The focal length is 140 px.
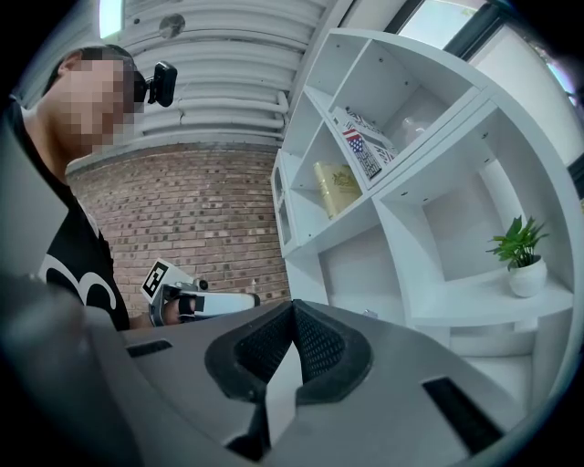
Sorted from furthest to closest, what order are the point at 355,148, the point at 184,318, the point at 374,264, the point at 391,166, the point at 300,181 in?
the point at 300,181
the point at 374,264
the point at 355,148
the point at 391,166
the point at 184,318

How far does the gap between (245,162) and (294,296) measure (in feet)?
4.04

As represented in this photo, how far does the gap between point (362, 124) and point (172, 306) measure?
56.1 cm

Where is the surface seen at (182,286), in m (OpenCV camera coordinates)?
(-0.151, 0.072, 0.153)

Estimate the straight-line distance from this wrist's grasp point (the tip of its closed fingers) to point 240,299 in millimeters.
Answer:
64

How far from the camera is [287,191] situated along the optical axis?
2.315ft

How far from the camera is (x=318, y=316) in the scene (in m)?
0.08

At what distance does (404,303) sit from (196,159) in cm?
162.3

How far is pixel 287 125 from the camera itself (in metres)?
1.16

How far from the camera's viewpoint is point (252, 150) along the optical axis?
1.29 meters

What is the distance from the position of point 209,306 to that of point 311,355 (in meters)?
0.12

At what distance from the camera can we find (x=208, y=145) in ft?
3.76

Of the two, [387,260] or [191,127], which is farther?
[191,127]

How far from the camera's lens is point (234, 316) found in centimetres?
7.8

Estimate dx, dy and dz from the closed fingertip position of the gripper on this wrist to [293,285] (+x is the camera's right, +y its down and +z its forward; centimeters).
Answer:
(1.2, 26.6, 71.1)

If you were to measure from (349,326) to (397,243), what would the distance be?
228 mm

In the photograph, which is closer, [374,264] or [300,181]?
[374,264]

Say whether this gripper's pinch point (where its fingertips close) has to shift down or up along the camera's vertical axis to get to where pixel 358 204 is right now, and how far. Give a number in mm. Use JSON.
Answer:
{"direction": "up", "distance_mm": 120}

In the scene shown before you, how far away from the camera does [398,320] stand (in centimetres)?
43.0

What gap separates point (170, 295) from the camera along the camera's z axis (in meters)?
0.14

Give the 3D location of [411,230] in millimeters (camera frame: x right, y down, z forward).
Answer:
(258, -8, 247)

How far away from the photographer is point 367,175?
0.835ft

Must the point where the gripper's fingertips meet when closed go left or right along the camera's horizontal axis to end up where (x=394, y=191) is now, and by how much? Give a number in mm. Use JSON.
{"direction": "right", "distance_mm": 198}

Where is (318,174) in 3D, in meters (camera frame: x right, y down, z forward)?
(0.088, -0.204, 0.449)

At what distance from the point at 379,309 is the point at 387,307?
0.05 m

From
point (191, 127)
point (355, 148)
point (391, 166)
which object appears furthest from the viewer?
point (191, 127)

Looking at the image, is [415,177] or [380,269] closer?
[415,177]
